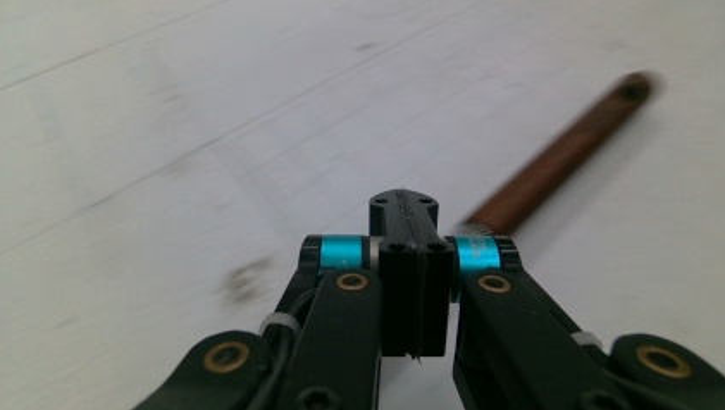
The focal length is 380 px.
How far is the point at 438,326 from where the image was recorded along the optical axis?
7.6 cm

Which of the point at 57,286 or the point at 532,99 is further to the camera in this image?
the point at 532,99

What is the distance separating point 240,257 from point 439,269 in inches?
3.97

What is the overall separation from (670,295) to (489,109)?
0.363 ft

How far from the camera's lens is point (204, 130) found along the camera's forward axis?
19.4 cm

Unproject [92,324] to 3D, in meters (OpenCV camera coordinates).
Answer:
(-0.101, 0.045, 0.138)

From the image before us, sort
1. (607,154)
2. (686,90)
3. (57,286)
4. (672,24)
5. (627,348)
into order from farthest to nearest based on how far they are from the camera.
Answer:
1. (672,24)
2. (686,90)
3. (607,154)
4. (57,286)
5. (627,348)

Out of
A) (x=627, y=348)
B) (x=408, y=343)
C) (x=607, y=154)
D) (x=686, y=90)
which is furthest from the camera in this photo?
(x=686, y=90)

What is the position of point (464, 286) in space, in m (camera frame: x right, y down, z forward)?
(0.019, 0.015, 0.070)

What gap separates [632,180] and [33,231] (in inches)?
10.41

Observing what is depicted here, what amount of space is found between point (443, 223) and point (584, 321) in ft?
0.200

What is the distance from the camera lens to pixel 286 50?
9.08 inches

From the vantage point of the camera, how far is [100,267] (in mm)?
152

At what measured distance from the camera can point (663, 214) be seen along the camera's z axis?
15.2cm

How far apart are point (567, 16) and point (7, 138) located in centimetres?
33.3

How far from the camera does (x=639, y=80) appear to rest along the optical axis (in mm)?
190

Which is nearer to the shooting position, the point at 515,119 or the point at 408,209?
the point at 408,209

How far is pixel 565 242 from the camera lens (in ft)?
0.485

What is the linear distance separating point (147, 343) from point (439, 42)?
216mm

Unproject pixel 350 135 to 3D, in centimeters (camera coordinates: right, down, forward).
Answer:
(-0.6, -3.5, 18.7)

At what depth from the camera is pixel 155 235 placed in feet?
0.522

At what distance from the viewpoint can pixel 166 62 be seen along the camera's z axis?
0.230m

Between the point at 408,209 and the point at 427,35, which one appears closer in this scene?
the point at 408,209
